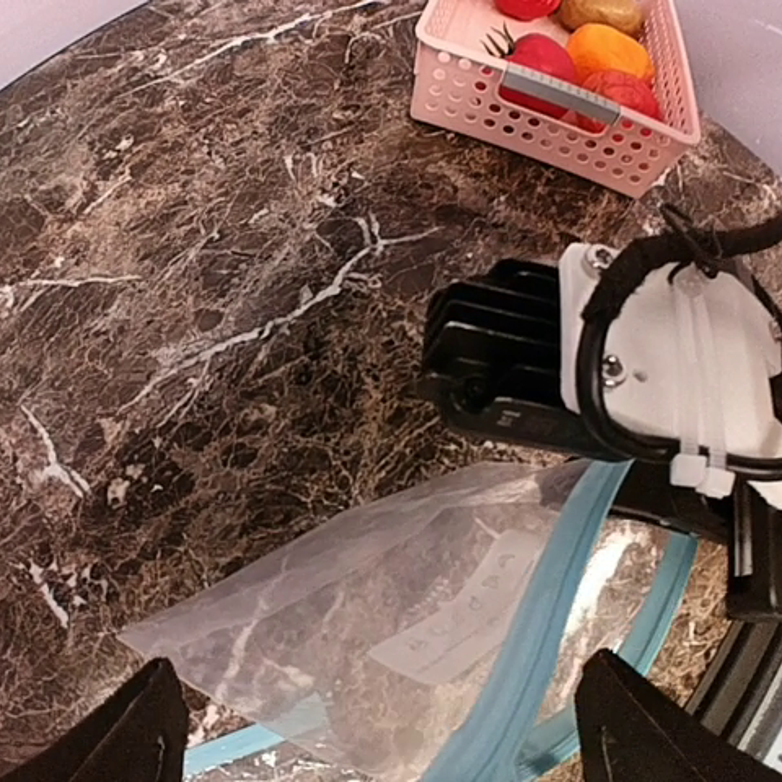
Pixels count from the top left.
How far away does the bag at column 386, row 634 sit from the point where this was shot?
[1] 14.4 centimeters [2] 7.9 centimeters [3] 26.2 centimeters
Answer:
3
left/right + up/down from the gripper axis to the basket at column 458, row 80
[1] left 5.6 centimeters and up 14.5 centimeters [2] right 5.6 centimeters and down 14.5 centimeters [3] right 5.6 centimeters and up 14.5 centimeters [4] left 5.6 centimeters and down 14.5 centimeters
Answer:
3
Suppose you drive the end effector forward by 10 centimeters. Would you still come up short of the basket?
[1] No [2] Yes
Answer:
2
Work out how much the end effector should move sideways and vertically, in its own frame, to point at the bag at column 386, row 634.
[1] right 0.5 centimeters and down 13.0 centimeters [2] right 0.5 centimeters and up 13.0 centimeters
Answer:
1
